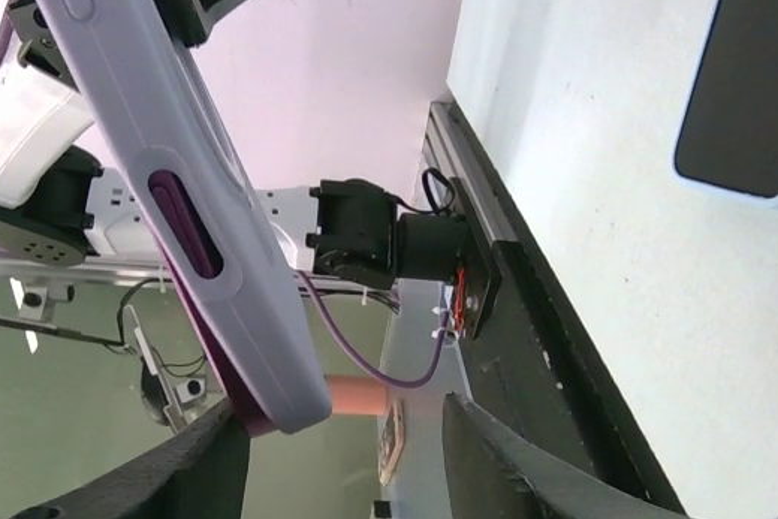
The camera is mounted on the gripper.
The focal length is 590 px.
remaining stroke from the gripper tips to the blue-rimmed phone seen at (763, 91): 0.10 m.
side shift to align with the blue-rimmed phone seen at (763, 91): 0.14 m right.
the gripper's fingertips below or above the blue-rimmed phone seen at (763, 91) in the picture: Below.
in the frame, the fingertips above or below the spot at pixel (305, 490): Above.
